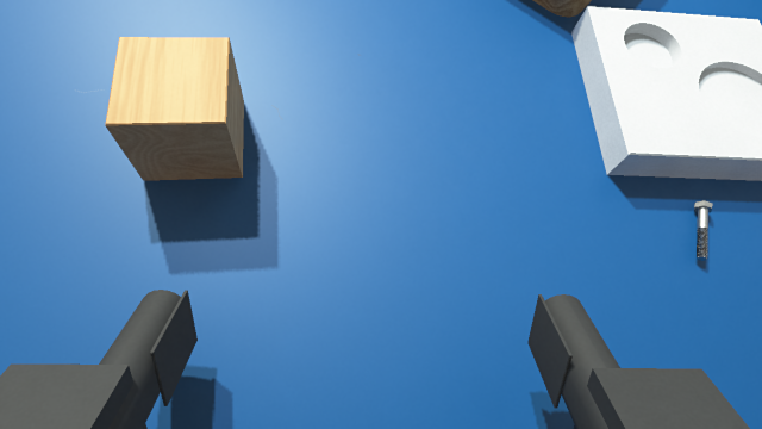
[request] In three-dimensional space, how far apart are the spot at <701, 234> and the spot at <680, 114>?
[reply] 0.04 m
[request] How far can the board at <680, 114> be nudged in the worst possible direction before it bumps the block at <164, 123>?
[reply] 0.12 m
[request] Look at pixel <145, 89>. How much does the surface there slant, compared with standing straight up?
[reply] 90 degrees
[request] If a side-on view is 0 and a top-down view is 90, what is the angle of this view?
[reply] 64 degrees
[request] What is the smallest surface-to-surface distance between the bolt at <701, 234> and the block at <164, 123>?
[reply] 0.14 m
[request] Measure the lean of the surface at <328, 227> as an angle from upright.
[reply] 90 degrees
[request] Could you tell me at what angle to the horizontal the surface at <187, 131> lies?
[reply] 90 degrees
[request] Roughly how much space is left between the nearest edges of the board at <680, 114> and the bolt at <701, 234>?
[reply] 0.01 m
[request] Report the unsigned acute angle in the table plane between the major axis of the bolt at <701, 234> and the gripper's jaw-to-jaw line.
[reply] 72 degrees
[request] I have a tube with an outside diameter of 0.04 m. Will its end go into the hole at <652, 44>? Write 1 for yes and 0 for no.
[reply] 0
